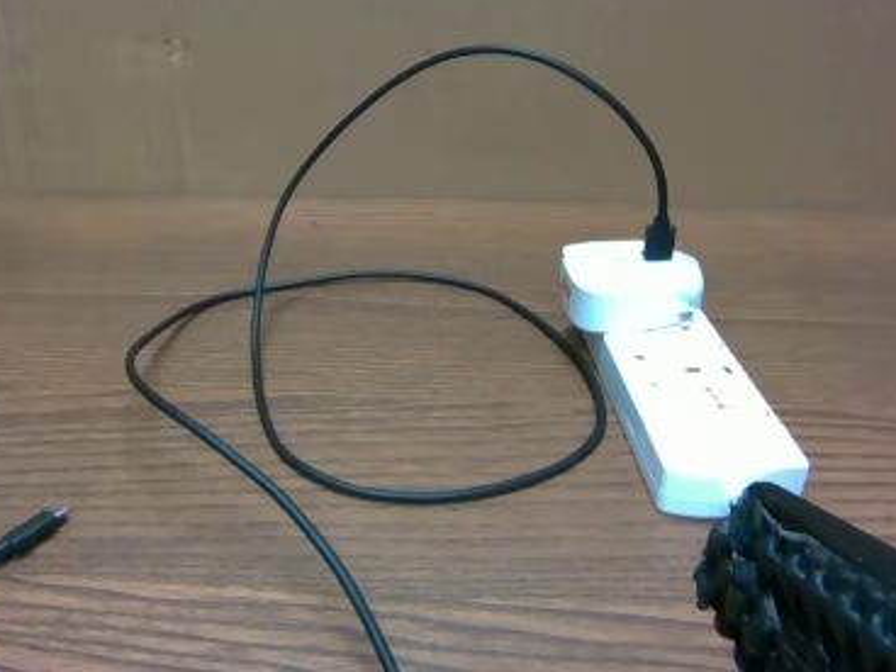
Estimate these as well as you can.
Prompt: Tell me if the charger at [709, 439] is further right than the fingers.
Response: yep

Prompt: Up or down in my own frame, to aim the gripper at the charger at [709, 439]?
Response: down

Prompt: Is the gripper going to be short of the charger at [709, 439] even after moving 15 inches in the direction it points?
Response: nope

